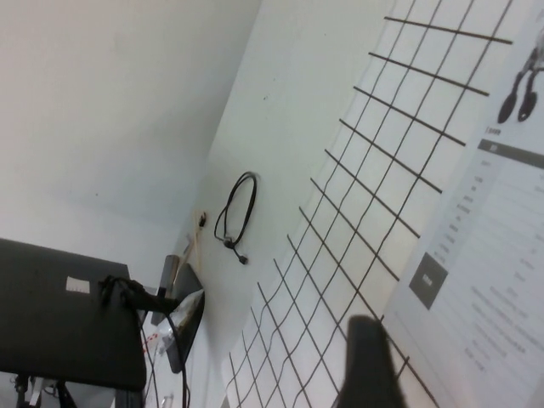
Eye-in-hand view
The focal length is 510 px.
* **pixel [160, 188] camera range:** 1516 mm
* **est. distance pixel [504, 354] to pixel [155, 321]:** 928 mm
* **pixel [504, 354] depth value:** 302 mm
* **pixel [155, 321] depth (from camera):** 1132 mm
* **farther from camera (pixel [442, 119] vs pixel [312, 183]):** pixel [312, 183]
* **pixel [144, 164] range from camera:** 1463 mm
